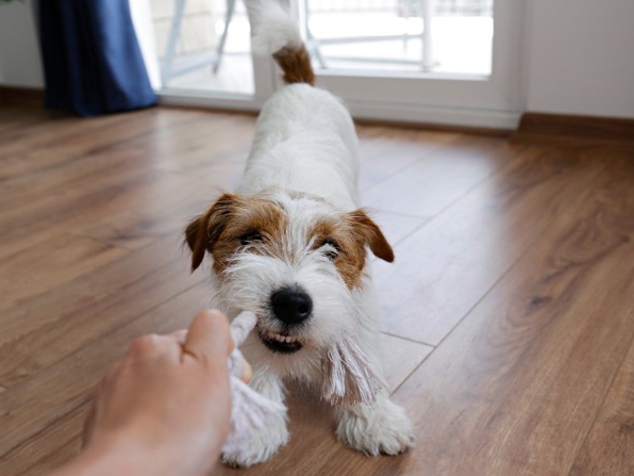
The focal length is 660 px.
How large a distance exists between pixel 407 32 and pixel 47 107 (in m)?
2.23

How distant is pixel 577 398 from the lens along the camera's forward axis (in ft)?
3.97

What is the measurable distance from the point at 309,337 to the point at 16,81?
4.18 metres

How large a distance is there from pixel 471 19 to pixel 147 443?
3057 mm

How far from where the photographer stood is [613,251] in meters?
1.77

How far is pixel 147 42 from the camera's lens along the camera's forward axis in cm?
399

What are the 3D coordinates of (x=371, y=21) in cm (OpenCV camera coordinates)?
(29, -116, 357)

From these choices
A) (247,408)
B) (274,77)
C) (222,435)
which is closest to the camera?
(222,435)

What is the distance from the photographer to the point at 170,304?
5.38 feet

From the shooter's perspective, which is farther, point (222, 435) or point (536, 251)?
point (536, 251)

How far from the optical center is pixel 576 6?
251 cm

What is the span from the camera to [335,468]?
1.09 m

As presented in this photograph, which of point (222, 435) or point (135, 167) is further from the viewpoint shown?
point (135, 167)

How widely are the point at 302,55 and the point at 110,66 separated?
6.55 ft

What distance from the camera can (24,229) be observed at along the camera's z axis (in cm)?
221

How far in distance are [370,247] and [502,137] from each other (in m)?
1.88

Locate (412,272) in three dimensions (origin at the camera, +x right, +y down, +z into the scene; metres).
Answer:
(0.25, 0.09, 1.75)

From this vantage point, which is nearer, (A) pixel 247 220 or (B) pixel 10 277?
(A) pixel 247 220

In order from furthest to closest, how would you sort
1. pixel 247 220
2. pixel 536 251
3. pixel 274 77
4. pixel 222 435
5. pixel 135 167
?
1. pixel 274 77
2. pixel 135 167
3. pixel 536 251
4. pixel 247 220
5. pixel 222 435

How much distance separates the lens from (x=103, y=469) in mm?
410

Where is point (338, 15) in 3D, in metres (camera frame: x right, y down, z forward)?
(0.11, -1.16, 3.47)

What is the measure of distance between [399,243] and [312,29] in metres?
1.84

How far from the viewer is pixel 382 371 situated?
4.04 feet
